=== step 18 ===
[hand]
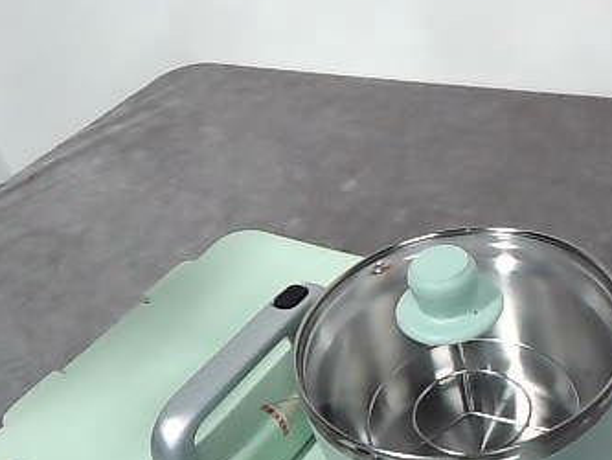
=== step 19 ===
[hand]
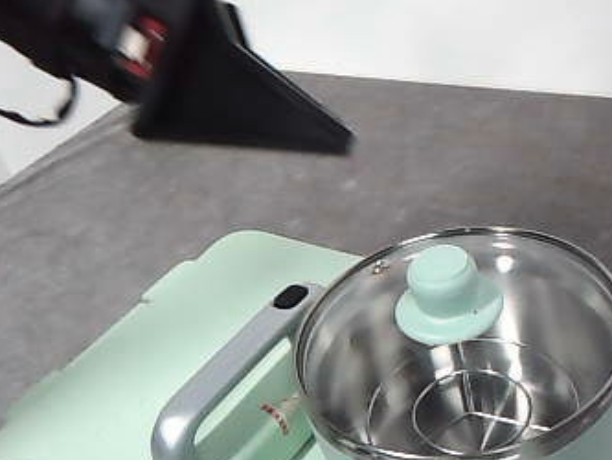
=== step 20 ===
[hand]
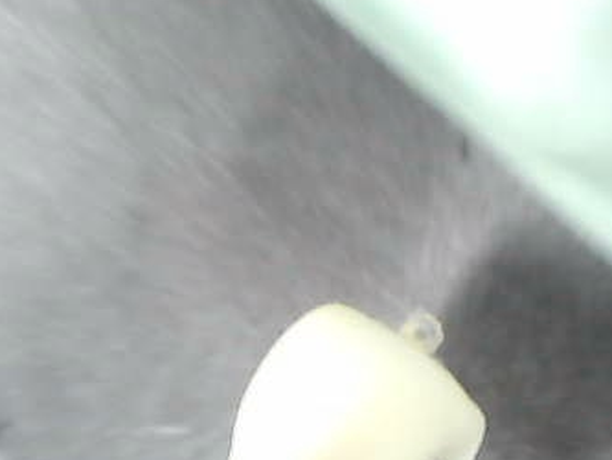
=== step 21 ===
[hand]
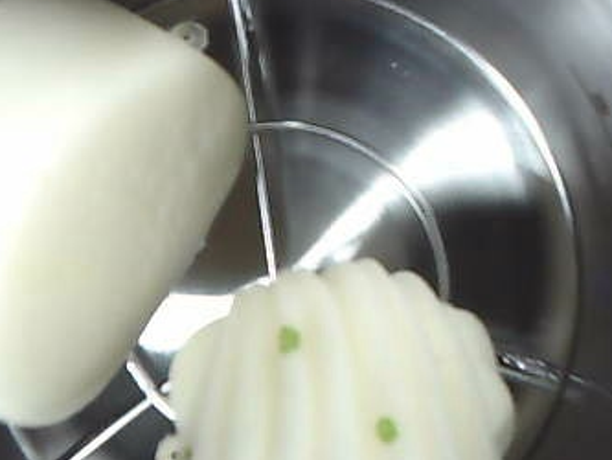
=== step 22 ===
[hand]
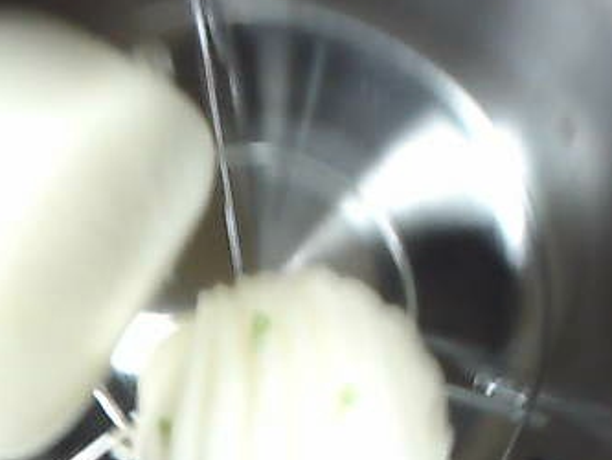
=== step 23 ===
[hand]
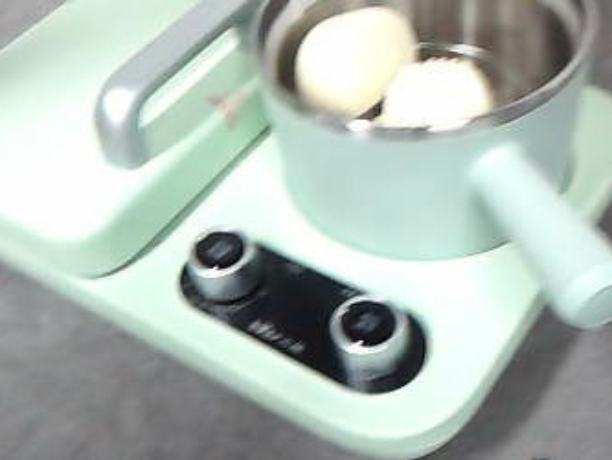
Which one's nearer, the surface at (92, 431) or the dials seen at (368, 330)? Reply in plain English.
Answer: Of the surface at (92, 431) and the dials seen at (368, 330), the shallower in depth is the dials seen at (368, 330).
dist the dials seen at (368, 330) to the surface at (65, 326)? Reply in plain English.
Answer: The real-world distance between the dials seen at (368, 330) and the surface at (65, 326) is approximately 20 centimetres.
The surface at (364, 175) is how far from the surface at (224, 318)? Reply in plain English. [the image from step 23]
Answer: Between the surface at (224, 318) and the surface at (364, 175), the distance is 10 centimetres.
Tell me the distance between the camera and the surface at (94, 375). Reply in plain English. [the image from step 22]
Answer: The photo places the surface at (94, 375) at a depth of 13 centimetres.
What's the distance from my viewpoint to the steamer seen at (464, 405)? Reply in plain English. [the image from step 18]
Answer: From the look of it, the steamer seen at (464, 405) is 41 centimetres from the camera.
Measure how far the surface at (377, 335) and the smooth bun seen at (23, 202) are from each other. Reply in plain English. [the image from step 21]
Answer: Straight-line distance, the surface at (377, 335) to the smooth bun seen at (23, 202): 5 centimetres.
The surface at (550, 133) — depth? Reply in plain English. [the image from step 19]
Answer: Measured from the camera, the surface at (550, 133) is 78 centimetres away.
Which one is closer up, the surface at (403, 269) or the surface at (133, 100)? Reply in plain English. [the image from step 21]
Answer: Comparing how far the surface at (403, 269) and the surface at (133, 100) are from the camera, the nearer is the surface at (133, 100).
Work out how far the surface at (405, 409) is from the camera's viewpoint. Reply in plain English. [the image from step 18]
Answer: Along the camera's viewing axis, the surface at (405, 409) is 41 centimetres out.
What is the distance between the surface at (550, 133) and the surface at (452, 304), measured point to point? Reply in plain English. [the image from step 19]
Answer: Going straight from the surface at (550, 133) to the surface at (452, 304) covers 47 centimetres.
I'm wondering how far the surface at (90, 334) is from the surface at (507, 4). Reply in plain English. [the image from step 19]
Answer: The actual distance between the surface at (507, 4) and the surface at (90, 334) is close to 50 centimetres.
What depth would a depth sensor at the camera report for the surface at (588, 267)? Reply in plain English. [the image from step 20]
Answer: The range from the camera to the surface at (588, 267) is 18 centimetres.
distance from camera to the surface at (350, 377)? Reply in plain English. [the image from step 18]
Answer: The distance between the lens and the surface at (350, 377) is 42 centimetres.
